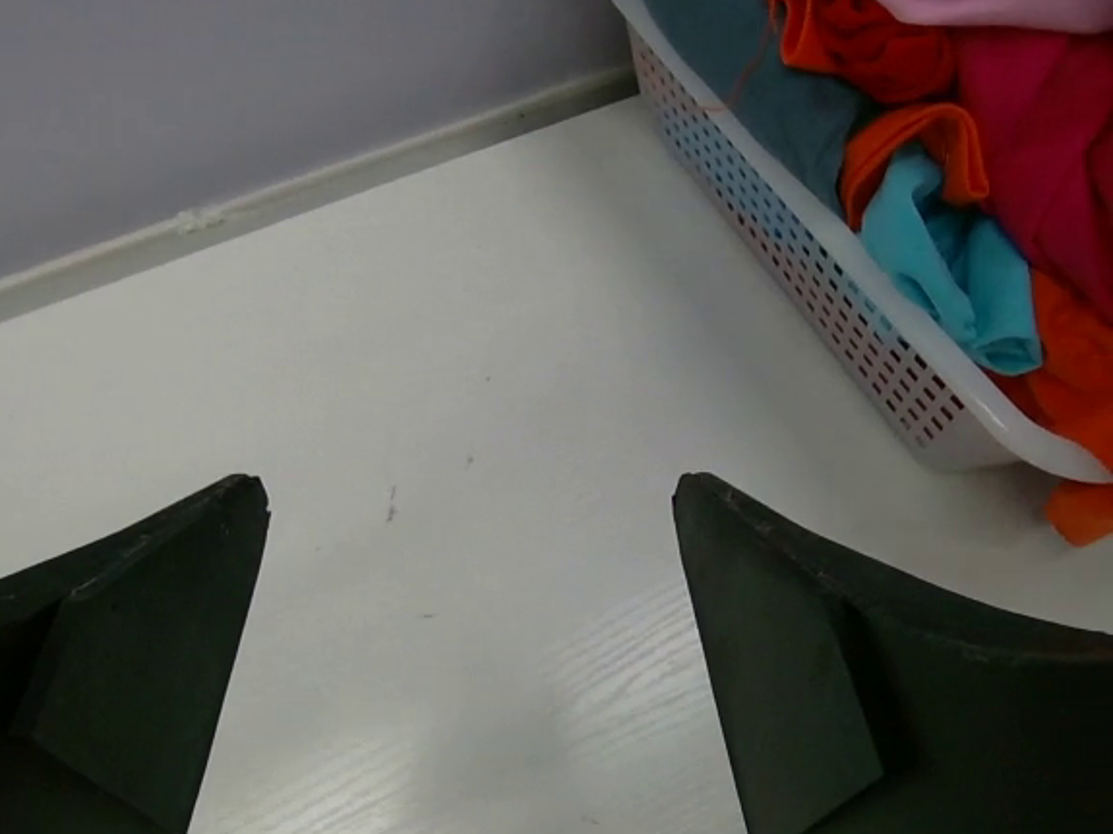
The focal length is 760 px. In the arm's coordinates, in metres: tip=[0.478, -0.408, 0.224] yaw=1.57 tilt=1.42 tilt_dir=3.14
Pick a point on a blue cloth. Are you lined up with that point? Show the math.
Blue cloth: pixel (947, 256)
Where the gripper would land if lowered straight down: (491, 682)
Error right in the image ≈ 0.172 m
Error up in the image ≈ 0.125 m
Image right, in the arm's axes = (cos(yaw), sin(yaw)) = (cos(1.57), sin(1.57)) = (0.001, 1.000)
Image up, in the arm's axes = (-sin(yaw), cos(yaw)) = (-1.000, 0.001)
Move = error right × image right + error up × image up = 0.172 × (0.001, 1.000) + 0.125 × (-1.000, 0.001) = (-0.125, 0.172) m
New position = tip + move = (0.478, -0.408) + (-0.125, 0.172) = (0.353, -0.236) m
Distance to move = √((-0.125)² + 0.172²) = 0.213 m
Lined up (within 0.02 m)? 0.213 ≥ 0.02, so no
